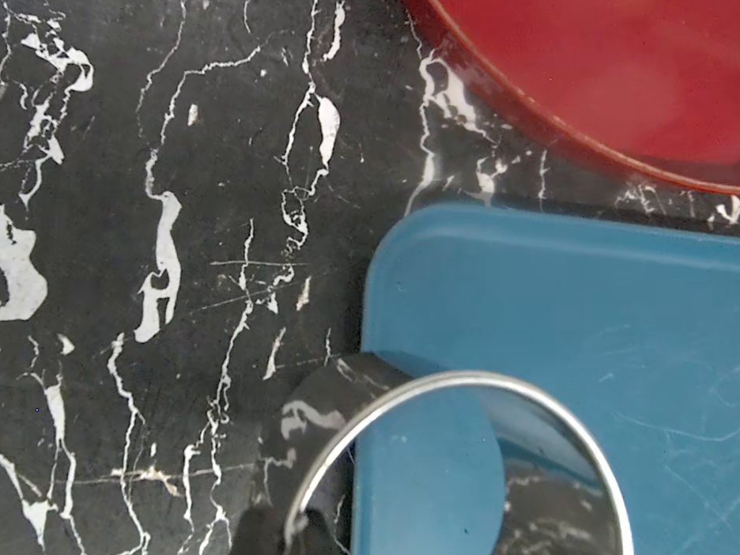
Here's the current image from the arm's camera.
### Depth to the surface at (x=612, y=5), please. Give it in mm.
256 mm

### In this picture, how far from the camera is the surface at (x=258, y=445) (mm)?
188 mm

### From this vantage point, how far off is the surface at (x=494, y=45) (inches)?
9.3 in

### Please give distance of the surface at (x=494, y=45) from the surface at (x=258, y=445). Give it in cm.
18.3 cm

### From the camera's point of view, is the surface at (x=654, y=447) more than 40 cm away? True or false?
false

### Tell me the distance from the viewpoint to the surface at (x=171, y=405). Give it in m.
0.181 m

